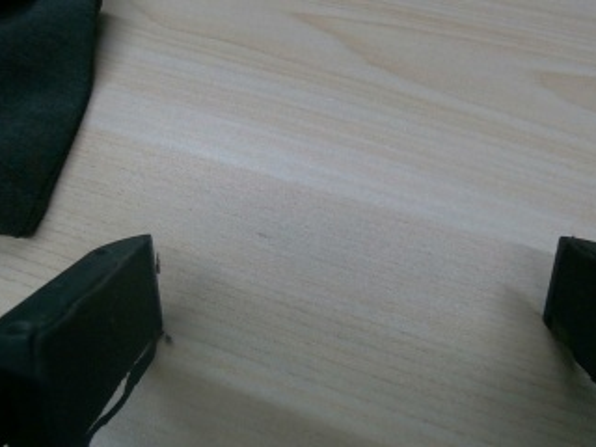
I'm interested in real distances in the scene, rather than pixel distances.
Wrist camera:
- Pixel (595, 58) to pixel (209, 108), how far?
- 14.8 centimeters
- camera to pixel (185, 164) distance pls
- 13.6 centimeters
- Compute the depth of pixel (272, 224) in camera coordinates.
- 12.5 centimeters
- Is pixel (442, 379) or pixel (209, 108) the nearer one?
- pixel (442, 379)
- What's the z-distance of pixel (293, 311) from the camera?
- 11.3 centimeters
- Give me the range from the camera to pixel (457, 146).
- 13.5 centimeters
